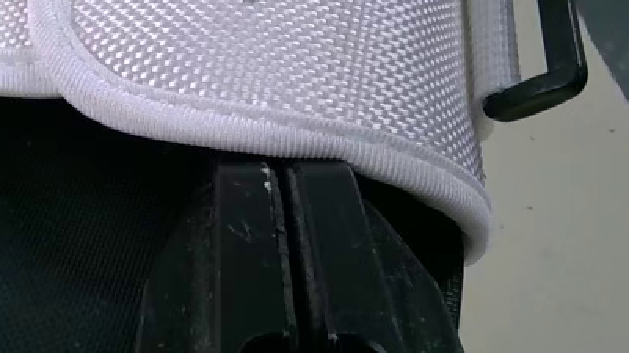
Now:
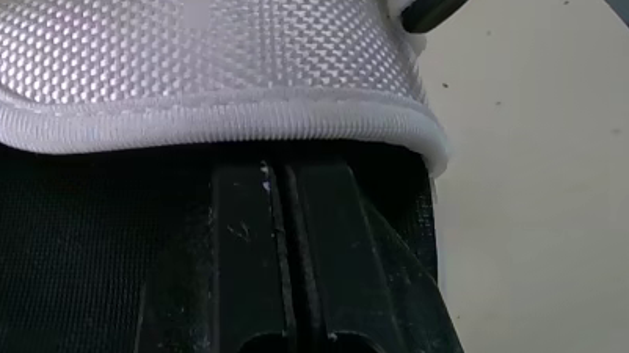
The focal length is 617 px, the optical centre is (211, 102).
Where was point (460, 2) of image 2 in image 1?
[553, 103]
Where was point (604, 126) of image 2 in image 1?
[627, 258]
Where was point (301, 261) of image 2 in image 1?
on the gripper
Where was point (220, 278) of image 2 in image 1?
on the gripper
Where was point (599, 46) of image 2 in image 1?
out of view
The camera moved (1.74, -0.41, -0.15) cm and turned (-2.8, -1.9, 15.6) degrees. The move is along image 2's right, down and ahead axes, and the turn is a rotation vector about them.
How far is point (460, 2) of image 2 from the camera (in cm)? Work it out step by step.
In image 1: (553, 103)
Lens distortion: small
With the camera's turn undone = (553, 103) rotated by (2.8, 1.9, -15.6) degrees = (565, -24)
Shift in x = 565 - 460 = 105 px
Pixels from centre = 565 - 211 = 354 px
Depth = (focal length * move right - pixels from centre * move ahead) / shift = (617 * 1.74 - 354 * (-0.15)) / 105 = (1073.58 - (-53.1)) / 105 = 1126.68 / 105 = 10.7 cm
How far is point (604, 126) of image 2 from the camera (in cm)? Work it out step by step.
In image 1: (627, 258)
Lens distortion: too large to triangulate
Depth: about 15.2 cm
